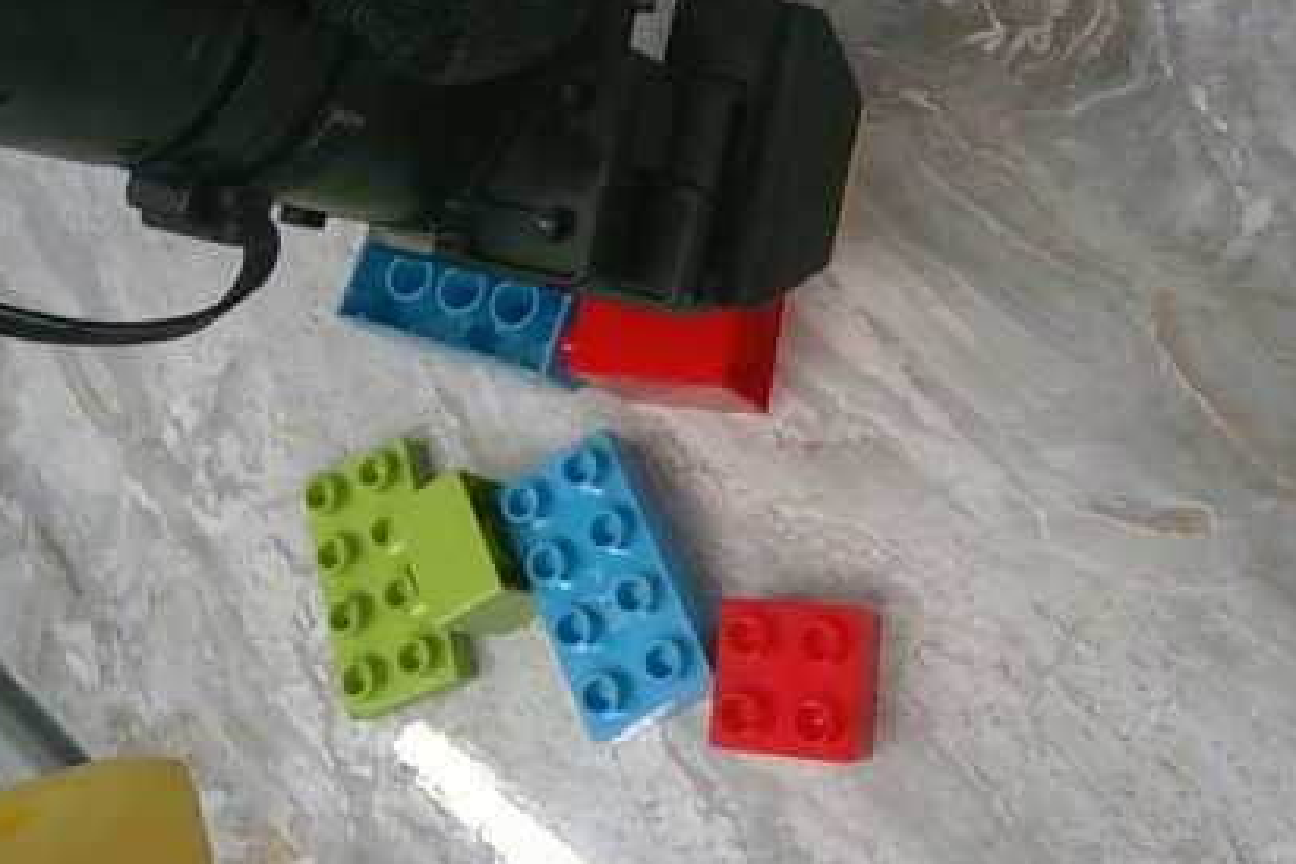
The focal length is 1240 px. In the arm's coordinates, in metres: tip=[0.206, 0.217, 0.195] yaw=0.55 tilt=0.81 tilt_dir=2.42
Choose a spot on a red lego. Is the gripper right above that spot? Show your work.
Red lego: at (796, 666)
Where the gripper would land: (1046, 770)
Gap right in the image ≈ -0.049 m
Gap up in the image ≈ 0.022 m
Image right, in the arm's axes = (cos(yaw), sin(yaw)) = (cos(0.55), sin(0.55)) = (0.853, 0.523)
Image up, in the arm's axes = (-sin(yaw), cos(yaw)) = (-0.523, 0.853)
Move = gap right · image right + gap up · image up = -0.049 · (0.853, 0.523) + 0.022 · (-0.523, 0.853) = (-0.053, -0.007) m
Goal = tip + move = (0.206, 0.217) + (-0.053, -0.007) = (0.153, 0.210) m
Length of the move = √((-0.053)² + (-0.007)²) = 0.053 m
Lined up (within 0.02 m)? 0.053 ≥ 0.02, so no
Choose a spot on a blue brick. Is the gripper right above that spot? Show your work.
Blue brick: at (629, 619)
Where the gripper would land: (1046, 770)
Gap right in the image ≈ -0.086 m
Gap up in the image ≈ 0.033 m
Image right, in the arm's axes = (cos(yaw), sin(yaw)) = (cos(0.55), sin(0.55)) = (0.853, 0.523)
Image up, in the arm's axes = (-sin(yaw), cos(yaw)) = (-0.523, 0.853)
Move = gap right · image right + gap up · image up = -0.086 · (0.853, 0.523) + 0.033 · (-0.523, 0.853) = (-0.091, -0.017) m
Goal = tip + move = (0.206, 0.217) + (-0.091, -0.017) = (0.115, 0.200) m
Length of the move = √((-0.091)² + (-0.017)²) = 0.093 m
Lined up (within 0.02 m)? 0.093 ≥ 0.02, so no
